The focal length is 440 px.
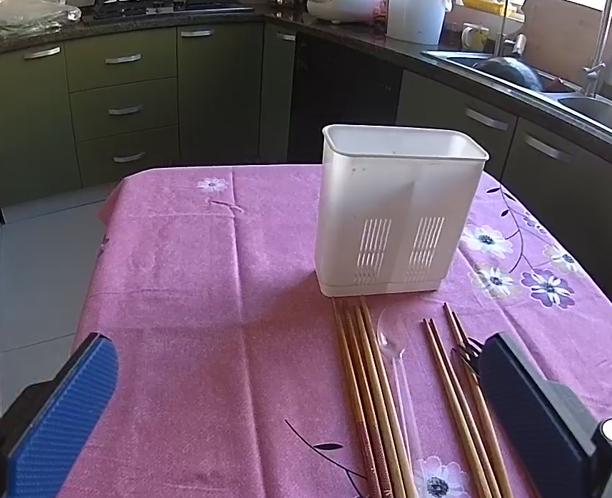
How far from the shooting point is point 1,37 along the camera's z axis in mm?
1255

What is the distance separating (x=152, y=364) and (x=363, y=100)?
120.5 cm

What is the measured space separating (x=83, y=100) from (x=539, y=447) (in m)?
1.848

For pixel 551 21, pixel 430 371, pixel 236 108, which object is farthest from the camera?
pixel 236 108

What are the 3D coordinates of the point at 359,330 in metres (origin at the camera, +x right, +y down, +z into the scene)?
(0.049, 0.075, 0.399)

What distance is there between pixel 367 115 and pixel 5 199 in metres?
1.532

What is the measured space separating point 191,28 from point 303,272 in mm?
1537

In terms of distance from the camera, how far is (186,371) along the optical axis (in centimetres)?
34.6

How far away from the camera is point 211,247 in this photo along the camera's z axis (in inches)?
19.09

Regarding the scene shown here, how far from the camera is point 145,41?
1.533 m

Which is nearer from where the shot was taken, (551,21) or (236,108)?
(551,21)

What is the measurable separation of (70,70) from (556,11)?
181.1cm

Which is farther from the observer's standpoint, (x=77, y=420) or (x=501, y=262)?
(x=501, y=262)

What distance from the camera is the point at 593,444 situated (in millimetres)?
68

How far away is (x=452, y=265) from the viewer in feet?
1.614

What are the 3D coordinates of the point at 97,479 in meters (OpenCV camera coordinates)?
(-0.145, 0.166, 0.255)

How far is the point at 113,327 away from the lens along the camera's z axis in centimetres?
37.3

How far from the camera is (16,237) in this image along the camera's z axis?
156.5 centimetres

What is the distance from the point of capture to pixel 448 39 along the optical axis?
1.460 meters

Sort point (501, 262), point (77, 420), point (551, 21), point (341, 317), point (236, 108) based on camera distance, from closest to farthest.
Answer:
point (77, 420) < point (341, 317) < point (501, 262) < point (551, 21) < point (236, 108)

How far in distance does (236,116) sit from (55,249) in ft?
3.303

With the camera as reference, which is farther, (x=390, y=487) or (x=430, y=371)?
(x=430, y=371)

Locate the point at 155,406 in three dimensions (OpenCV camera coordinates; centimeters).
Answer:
(-11.7, 12.5, 31.5)
